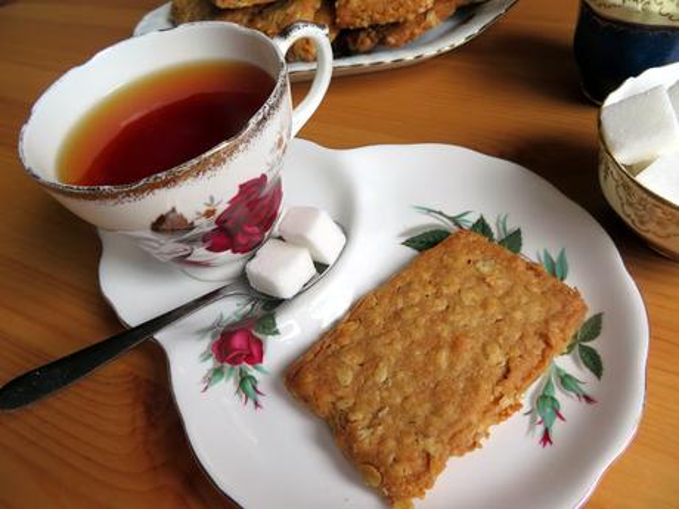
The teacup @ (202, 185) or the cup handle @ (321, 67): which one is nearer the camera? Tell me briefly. The teacup, I think.
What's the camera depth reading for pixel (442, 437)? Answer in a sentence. It's roughly 9.8 in from the lens.
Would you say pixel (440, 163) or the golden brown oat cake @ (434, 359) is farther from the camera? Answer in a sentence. Pixel (440, 163) is further away.
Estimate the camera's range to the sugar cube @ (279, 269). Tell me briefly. 11.3 in, roughly.
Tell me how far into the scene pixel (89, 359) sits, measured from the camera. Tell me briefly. Estimated at 11.2 in.
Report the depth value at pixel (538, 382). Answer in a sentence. I'd estimate 10.3 in.
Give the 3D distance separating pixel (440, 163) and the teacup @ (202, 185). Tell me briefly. Estimated: 4.0 in.
